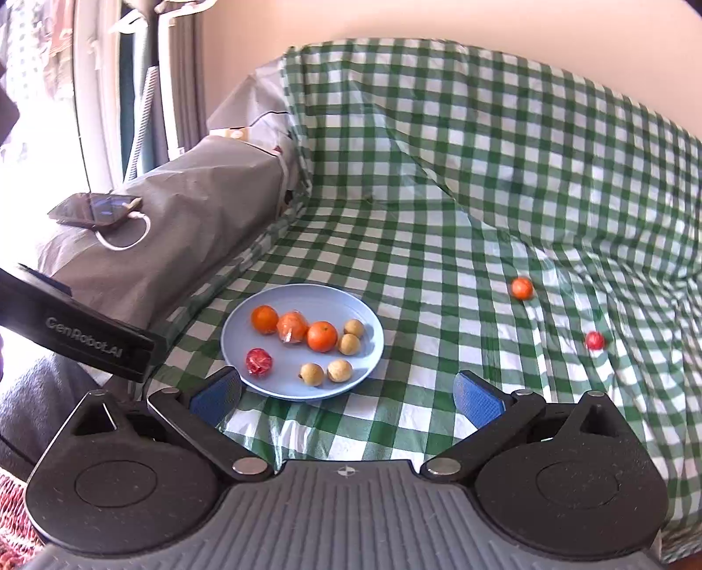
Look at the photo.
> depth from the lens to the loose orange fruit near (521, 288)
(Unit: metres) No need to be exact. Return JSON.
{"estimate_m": 0.50}
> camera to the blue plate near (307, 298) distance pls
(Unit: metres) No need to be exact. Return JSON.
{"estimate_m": 0.46}
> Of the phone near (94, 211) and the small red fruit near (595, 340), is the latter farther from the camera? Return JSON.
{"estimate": true}
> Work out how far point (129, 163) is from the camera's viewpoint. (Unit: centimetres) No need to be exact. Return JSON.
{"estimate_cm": 67}
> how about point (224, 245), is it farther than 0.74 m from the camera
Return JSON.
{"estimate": false}
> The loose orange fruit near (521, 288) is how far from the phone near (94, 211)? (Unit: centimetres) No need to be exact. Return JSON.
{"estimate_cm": 65}
